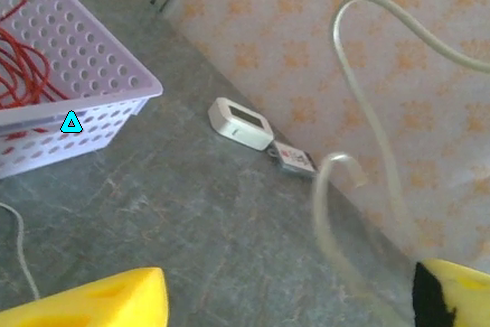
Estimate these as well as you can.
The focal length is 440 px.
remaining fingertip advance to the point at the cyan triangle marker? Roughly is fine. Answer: ~0.20 metres
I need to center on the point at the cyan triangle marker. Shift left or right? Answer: left
